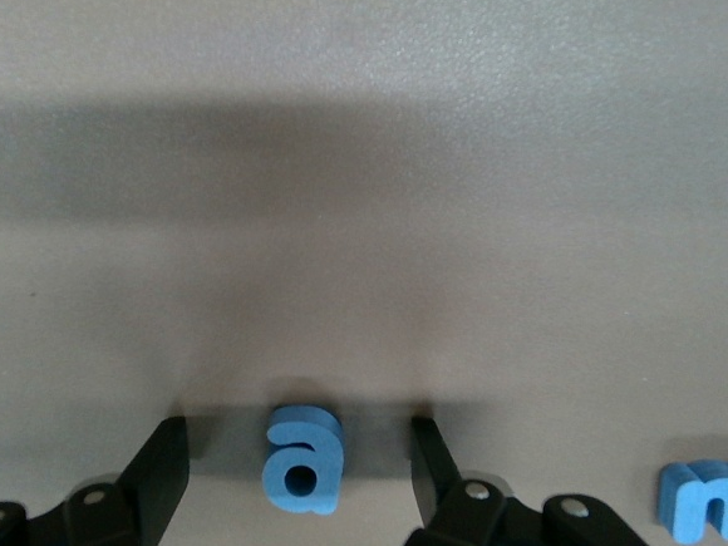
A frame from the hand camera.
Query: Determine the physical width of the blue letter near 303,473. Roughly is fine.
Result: Close to 2 centimetres.
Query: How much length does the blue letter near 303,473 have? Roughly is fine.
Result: It measures roughly 3 centimetres.
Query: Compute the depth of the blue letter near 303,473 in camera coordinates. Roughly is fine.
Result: It's roughly 15 centimetres from the lens.
